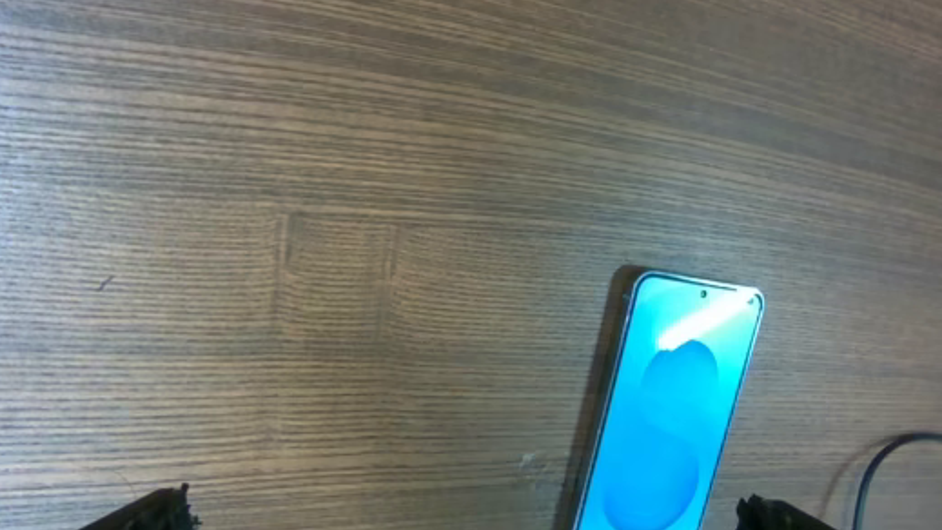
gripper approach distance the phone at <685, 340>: 153 mm
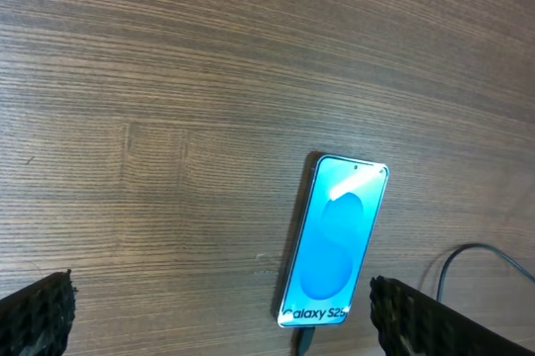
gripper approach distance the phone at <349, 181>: 154 mm
